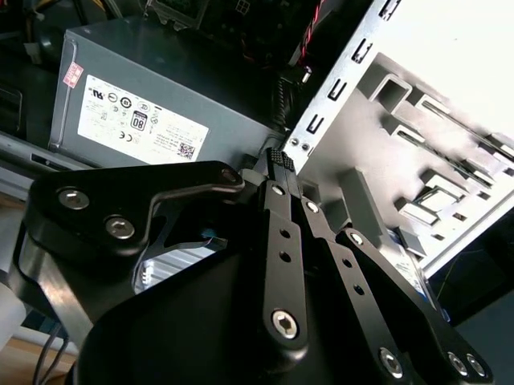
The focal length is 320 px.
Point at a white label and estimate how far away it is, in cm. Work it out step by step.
Pixel: (124, 122)
Endpoints: (82, 104), (198, 153)
Size in pixels = sqrt((198 - 82)^2 + (153 - 104)^2) = 126 px
Actual size: about 7.7 cm
Distance from the camera = focal length * actual size / size in pixels = 320 * 7.7 / 126 = 19.6 cm
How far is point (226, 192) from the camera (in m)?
0.108
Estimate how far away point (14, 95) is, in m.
0.198
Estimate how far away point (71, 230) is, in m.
0.066
